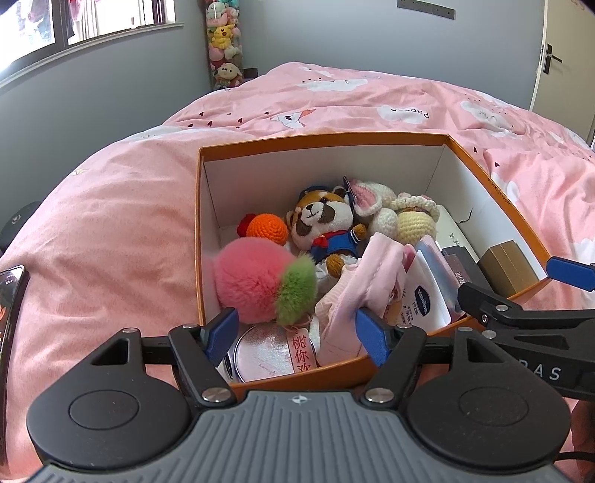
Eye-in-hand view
<question>Of point <383, 43> and point <372, 306>, which is a longer way from the camera?</question>
<answer>point <383, 43></answer>
<question>Estimate the true distance between point <254, 213> and point <128, 110>.</question>
<answer>148.7 cm</answer>
<question>Checking: how far is point <128, 110> from my camera right now?</question>
<answer>122.6 cm</answer>
